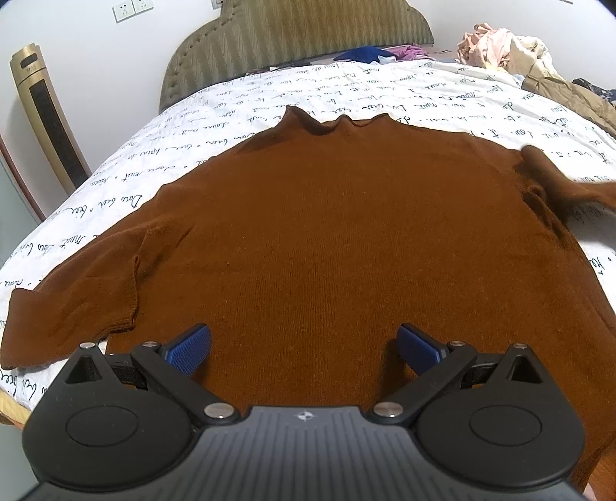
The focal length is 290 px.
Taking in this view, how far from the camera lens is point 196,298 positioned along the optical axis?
0.20 m

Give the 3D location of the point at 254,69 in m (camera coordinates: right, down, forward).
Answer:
(-0.242, -0.900, 1.168)

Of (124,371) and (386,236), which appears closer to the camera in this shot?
(124,371)

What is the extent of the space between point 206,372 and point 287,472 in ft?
0.43

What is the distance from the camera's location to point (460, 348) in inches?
3.54

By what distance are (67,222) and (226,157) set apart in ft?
0.84

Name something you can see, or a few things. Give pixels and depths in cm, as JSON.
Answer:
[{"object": "bed", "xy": [238, 103], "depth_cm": 54.2}, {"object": "padded olive headboard", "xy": [292, 34], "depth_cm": 115.9}, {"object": "brown knit sweater", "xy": [327, 216], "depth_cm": 24.2}]

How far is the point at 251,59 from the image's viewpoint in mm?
1130

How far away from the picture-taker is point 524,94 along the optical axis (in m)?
0.42

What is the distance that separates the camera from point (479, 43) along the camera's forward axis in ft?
2.44

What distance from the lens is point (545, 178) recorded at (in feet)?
0.71

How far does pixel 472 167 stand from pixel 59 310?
1.492 feet

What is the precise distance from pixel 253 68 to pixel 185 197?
3.945 ft

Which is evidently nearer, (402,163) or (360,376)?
(360,376)

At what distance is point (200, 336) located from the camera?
0.12m

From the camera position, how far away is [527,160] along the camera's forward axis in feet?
0.82

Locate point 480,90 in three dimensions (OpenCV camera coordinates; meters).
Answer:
(0.390, -0.367, 0.474)

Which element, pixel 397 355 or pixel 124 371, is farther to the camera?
pixel 397 355
